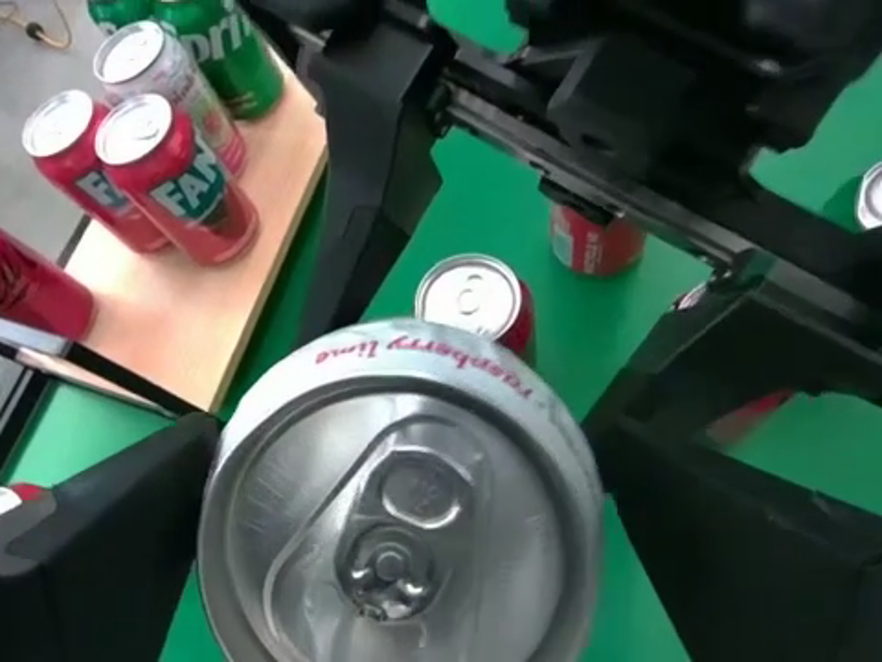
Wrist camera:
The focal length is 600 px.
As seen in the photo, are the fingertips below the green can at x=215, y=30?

Yes

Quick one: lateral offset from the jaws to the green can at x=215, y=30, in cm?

11.6cm left

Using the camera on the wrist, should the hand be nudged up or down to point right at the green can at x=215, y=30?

Up

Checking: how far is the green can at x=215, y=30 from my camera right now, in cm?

Roughly 43.3cm

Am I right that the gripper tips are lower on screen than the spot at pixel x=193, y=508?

No

